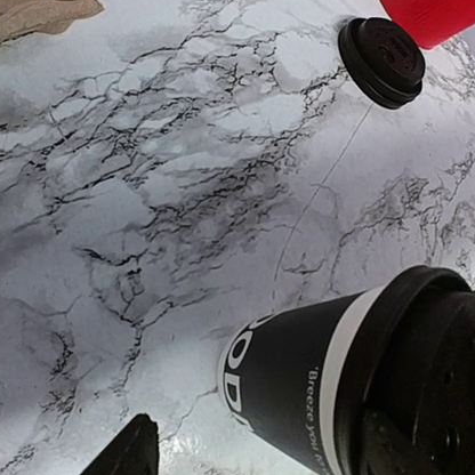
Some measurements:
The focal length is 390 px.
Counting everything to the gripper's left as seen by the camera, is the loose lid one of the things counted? no
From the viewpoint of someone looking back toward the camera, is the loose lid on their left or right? left
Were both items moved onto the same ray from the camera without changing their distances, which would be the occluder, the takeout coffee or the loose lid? the takeout coffee
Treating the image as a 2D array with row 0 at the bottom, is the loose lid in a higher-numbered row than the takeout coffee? yes
